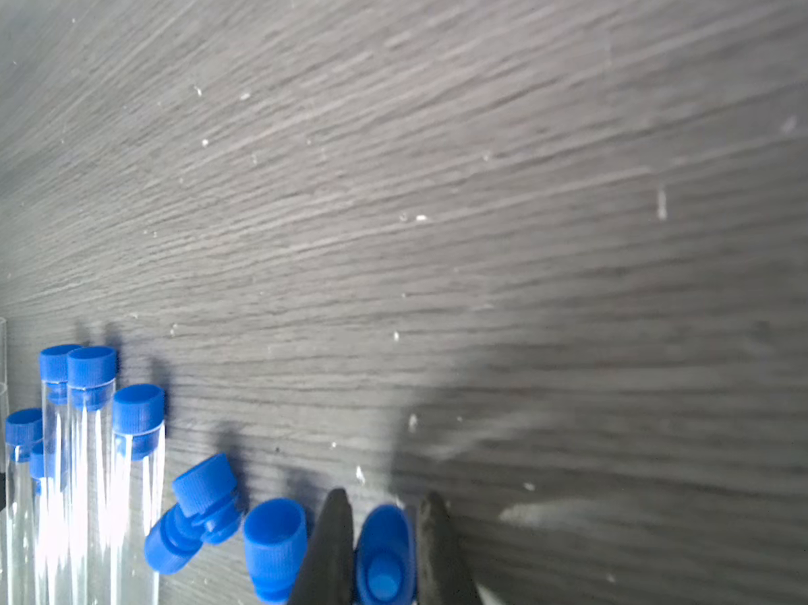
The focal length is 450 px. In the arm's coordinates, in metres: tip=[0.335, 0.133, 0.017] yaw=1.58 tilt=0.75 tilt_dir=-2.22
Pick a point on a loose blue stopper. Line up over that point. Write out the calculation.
Loose blue stopper: pixel (386, 566)
Where the gripper would land: (404, 512)
Error right in the picture ≈ 0.007 m (measured parallel to the ground, though from here the point appears left of the landing spot)
Error up in the picture ≈ 0.000 m
Picture right, in the arm's axes = (cos(yaw), sin(yaw)) = (cos(1.58), sin(1.58)) = (-0.009, 1.000)
Picture up, in the arm's axes = (-sin(yaw), cos(yaw)) = (-1.000, -0.009)
Move = error right × picture right + error up × picture up = 0.007 × (-0.009, 1.000) + 0.000 × (-1.000, -0.009) = (0.000, 0.007) m
Target = tip + move = (0.335, 0.133) + (0.000, 0.007) = (0.335, 0.140) m
Length of the move = √(0.000² + 0.007²) = 0.007 m
Lined up before moving (within 0.02 m)? 0.007 < 0.02, so yes
